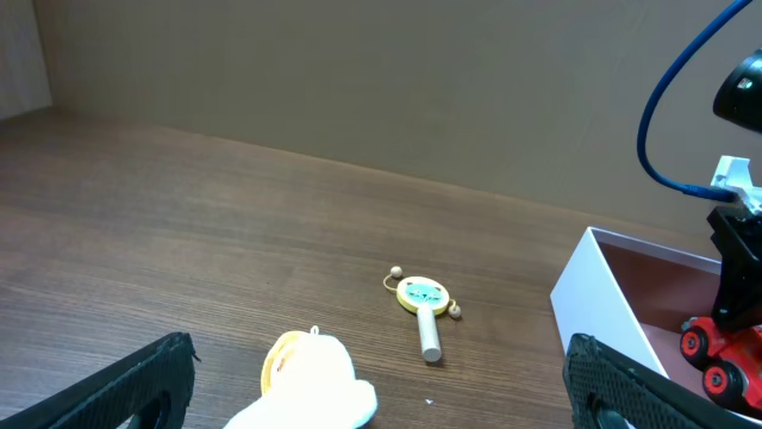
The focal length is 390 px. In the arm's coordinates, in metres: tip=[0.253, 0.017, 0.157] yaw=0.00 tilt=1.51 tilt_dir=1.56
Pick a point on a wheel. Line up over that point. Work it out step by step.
Wheel: at (694, 340)
Going straight down, the gripper lands: below the image
Error right in the image: about 0.319 m
Error up in the image: about 0.184 m
Image right, in the arm's axes = (cos(yaw), sin(yaw)) = (cos(0.00), sin(0.00)) = (1.000, 0.000)
Image up, in the arm's axes = (-sin(yaw), cos(yaw)) = (0.000, 1.000)
Move = error right * image right + error up * image up = 0.319 * (1.000, 0.000) + 0.184 * (0.000, 1.000) = (0.319, 0.184) m
Target = tip + move = (0.253, 0.017) + (0.319, 0.184) = (0.572, 0.201) m
Length of the move = sqrt(0.319^2 + 0.184^2) = 0.368 m
Lined up before the move (within 0.02 m)? 0.368 >= 0.02, so no
